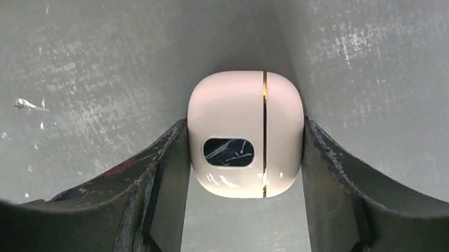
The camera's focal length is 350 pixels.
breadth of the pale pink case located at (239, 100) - 4.2 cm
